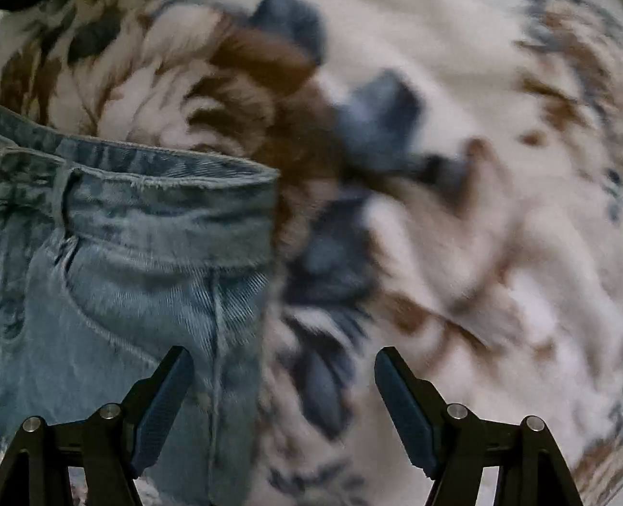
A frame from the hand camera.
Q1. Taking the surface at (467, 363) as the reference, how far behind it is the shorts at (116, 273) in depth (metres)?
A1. 0.026

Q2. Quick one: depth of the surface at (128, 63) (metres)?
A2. 0.102

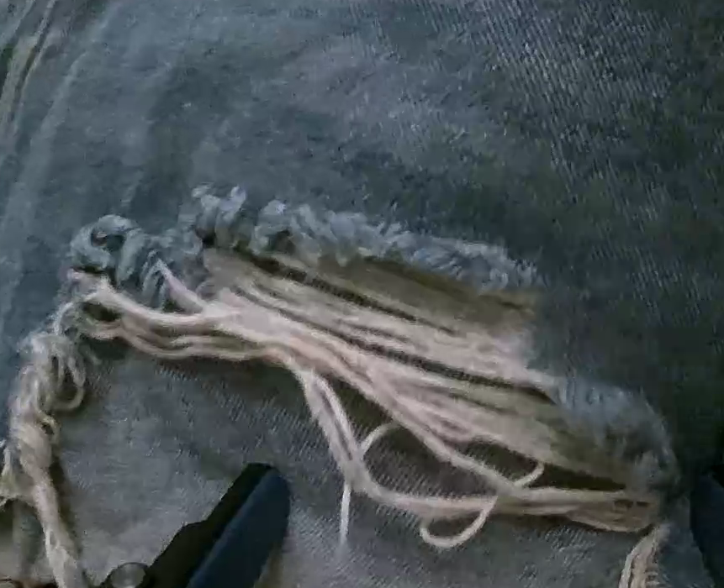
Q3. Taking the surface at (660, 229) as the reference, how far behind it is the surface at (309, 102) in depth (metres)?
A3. 0.037

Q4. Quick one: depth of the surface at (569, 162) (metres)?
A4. 0.116

